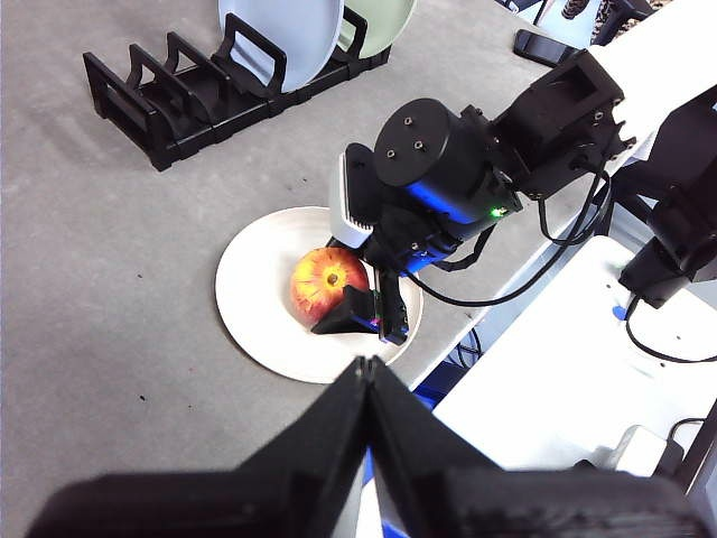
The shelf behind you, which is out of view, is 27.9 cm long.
Can you tell how far the rack at pixel 169,94 is from the camera, in cm? Answer in a sentence. -> The depth of the rack at pixel 169,94 is 58.8 centimeters.
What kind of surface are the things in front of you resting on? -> They are resting on a flat, plain grey tabletop.
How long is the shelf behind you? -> The shelf behind me is 27.9 cm long.
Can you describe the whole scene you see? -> A black robot arm with a gripper is reaching over a white plate that holds a red and yellow fruit, which looks like an apple, on a grey tabletop. Behind it is a black rack holding a light blue plate and a pale green one. On the right there are white surfaces, black cables and more dark robot parts, and dark gripper fingers show at the bottom of the view.
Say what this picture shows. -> It shows a black robot arm reaching for a red and yellow fruit on a white plate, with a black dish rack nearby on a grey table.
What's the distance to the plate at pixel 252,291 from the camera position, in cm? Answer in a sentence. -> The depth at the plate at pixel 252,291 is 48.4 centimeters.
Distance of the apple at pixel 326,281 from the lens, in cm? Answer in a sentence. -> From the look of it, the apple at pixel 326,281 is 45.3 centimeters from the camera.
Quick sanity check: the point at 342,127 more than 120 centimeters out from the camera? True or false? -> False.
